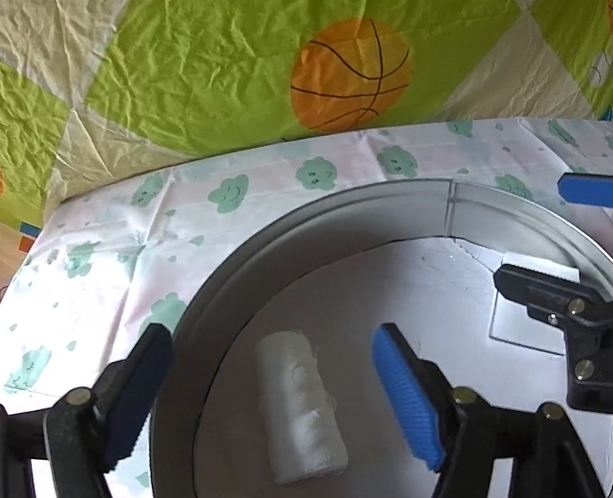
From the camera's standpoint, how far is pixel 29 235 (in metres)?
0.445

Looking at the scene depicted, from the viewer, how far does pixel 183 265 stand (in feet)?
0.921

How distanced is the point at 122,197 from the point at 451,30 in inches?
17.96

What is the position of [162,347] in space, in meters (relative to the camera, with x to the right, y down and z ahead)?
(-0.049, 0.034, 0.105)

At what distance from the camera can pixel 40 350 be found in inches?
8.84

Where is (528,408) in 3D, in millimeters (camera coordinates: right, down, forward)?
(135, 95, 151)

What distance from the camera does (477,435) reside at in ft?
0.205

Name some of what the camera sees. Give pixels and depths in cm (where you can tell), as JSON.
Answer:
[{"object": "rolled white cloth", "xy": [302, 415], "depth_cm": 14.5}, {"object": "sponge", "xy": [522, 321]}, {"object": "round metal bin", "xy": [335, 201], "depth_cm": 21.6}]

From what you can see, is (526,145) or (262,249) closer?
(262,249)

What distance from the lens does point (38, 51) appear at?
9.08 inches

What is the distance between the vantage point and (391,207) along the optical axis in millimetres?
226

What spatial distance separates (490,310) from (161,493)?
21.5 cm

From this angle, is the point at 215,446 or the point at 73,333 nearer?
the point at 215,446

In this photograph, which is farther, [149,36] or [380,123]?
[380,123]

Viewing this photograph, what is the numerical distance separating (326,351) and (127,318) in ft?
0.545

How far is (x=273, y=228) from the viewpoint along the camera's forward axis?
8.04 inches

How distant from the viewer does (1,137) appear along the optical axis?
0.285 meters

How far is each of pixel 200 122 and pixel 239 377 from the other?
0.286 m
